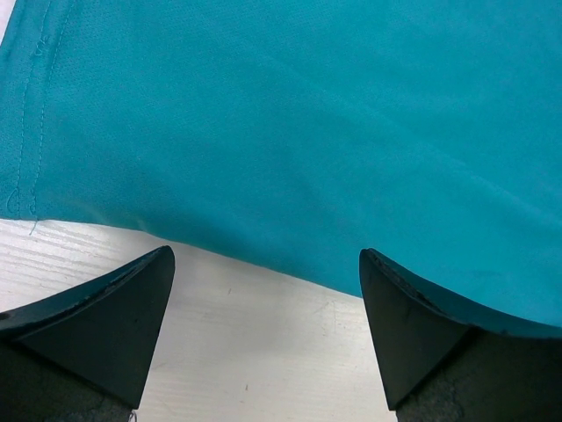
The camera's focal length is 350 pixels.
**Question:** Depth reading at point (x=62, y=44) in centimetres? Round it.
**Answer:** ~16 centimeters

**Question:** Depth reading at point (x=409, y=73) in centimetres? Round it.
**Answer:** ~22 centimeters

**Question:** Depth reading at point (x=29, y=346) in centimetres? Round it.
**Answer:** ~6 centimeters

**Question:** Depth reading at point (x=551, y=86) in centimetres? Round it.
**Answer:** ~26 centimeters

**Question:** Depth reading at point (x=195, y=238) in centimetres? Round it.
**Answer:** ~19 centimeters

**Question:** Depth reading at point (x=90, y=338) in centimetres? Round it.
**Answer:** ~8 centimeters

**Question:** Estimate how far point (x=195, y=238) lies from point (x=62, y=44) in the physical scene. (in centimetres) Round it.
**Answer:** ~11 centimeters

